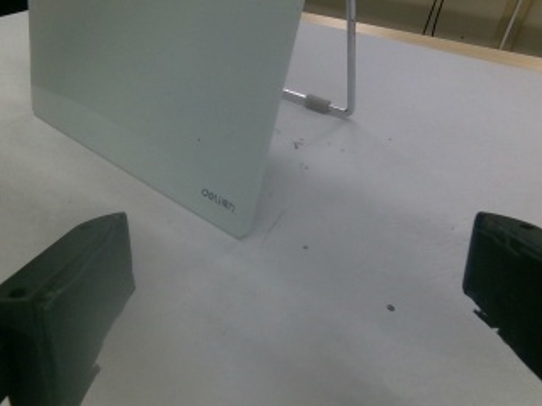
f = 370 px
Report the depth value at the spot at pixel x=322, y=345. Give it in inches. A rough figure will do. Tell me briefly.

That's 6 inches.

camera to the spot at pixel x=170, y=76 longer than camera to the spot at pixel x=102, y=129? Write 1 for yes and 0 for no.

0

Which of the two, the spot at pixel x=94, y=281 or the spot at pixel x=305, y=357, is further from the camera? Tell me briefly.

The spot at pixel x=305, y=357 is deeper.

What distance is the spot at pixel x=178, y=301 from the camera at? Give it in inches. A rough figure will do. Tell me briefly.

6 inches.

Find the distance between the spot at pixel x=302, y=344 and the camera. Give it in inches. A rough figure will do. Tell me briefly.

6 inches or so.

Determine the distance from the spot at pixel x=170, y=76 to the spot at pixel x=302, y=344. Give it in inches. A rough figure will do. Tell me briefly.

Straight line: 5 inches.

